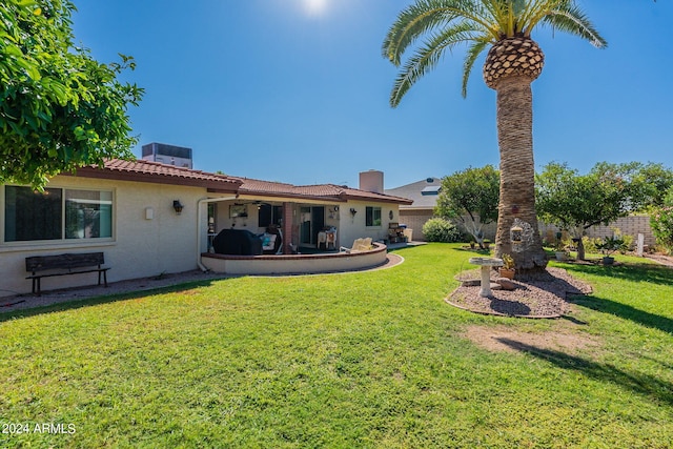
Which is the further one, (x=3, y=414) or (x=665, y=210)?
(x=665, y=210)

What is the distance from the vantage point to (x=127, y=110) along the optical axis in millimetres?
3924

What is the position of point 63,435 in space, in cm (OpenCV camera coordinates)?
(-250, 194, 281)

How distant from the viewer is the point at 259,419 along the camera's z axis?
10.2ft

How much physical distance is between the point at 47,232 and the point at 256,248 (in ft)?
19.2

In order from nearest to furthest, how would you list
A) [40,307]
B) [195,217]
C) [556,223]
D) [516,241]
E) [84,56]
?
[84,56], [40,307], [516,241], [195,217], [556,223]

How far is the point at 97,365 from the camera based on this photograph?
13.3 feet

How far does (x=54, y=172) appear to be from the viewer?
3.22 meters

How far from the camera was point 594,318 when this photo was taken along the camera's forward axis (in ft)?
21.2

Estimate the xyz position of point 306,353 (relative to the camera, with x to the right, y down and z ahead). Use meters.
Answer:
(-0.44, 1.90, 4.52)

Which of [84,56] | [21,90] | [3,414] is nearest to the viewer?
[21,90]

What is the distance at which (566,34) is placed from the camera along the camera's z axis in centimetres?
1094

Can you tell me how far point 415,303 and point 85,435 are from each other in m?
6.10

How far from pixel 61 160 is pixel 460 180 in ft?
64.7

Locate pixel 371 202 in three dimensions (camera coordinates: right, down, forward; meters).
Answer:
(2.36, -1.48, 20.56)

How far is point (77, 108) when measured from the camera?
273cm

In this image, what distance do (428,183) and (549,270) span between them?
26.6m

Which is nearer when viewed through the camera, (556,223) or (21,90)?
(21,90)

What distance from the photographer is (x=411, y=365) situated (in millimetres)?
4238

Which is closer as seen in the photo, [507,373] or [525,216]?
[507,373]

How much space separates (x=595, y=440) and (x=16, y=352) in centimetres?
711

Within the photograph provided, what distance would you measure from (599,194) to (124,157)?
54.6ft

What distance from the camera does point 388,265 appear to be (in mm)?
12977
